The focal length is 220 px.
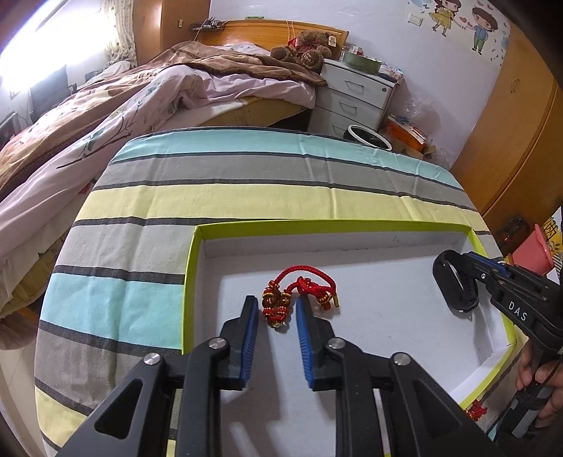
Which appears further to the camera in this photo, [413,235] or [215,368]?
[413,235]

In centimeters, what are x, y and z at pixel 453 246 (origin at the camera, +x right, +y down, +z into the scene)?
(20.0, 0.1, 19.0)

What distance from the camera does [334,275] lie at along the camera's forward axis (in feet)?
0.493

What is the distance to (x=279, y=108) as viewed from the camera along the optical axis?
84.3 cm

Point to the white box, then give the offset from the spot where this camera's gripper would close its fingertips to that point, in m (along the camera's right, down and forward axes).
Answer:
(369, 274), offset (0.070, -0.013, 0.024)

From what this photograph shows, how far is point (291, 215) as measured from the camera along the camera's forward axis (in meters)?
0.182

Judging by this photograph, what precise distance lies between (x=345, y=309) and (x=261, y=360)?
6.4 cm

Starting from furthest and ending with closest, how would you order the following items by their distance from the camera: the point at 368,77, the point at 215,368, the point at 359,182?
the point at 368,77, the point at 359,182, the point at 215,368

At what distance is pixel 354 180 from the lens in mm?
228

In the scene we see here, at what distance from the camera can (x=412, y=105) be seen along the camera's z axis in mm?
999

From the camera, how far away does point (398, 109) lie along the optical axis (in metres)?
1.062

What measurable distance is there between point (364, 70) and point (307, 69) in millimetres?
301

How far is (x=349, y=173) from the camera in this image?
234mm

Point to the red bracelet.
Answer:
(276, 304)

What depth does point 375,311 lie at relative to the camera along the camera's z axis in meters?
0.138

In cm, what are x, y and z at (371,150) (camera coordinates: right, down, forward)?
(13.6, -14.1, 27.7)

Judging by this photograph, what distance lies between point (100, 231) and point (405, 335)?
26.1 centimetres

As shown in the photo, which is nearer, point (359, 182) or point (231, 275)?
point (231, 275)

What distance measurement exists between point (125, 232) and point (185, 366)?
134 millimetres
